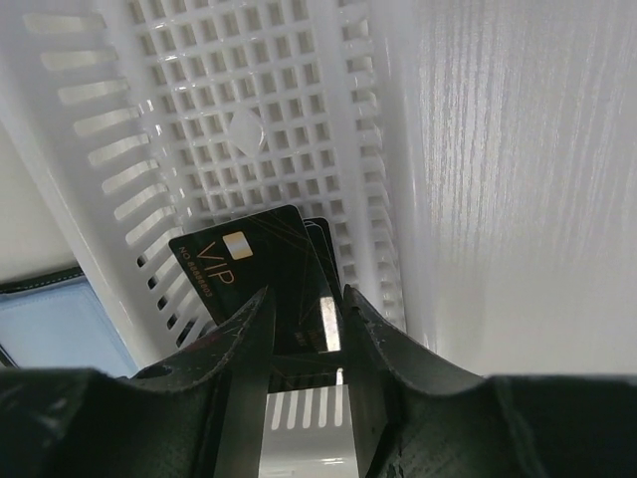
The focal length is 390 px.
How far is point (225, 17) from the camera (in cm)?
12.3
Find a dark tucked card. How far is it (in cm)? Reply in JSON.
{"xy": [229, 259], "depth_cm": 15.3}
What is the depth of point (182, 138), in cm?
14.2
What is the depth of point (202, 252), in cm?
15.3
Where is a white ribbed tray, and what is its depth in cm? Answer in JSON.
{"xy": [162, 119], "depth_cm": 13.9}
